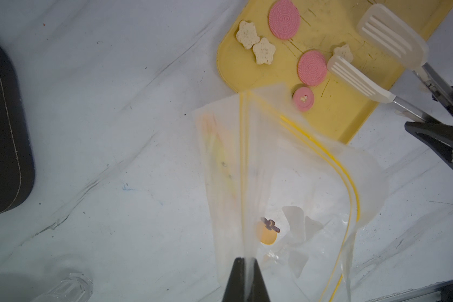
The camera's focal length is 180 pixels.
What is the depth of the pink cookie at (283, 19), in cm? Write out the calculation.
True size ≈ 4.2 cm
Opposite edges: (268, 19), (299, 19)
Size in pixels = 299 − 268 = 31 px
Distance from the camera = focal length × true size ÷ size in pixels = 180 × 4.2 ÷ 31 = 24.4 cm
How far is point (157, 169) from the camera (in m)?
0.253
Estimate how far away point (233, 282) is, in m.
0.076
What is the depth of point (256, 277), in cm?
7.8
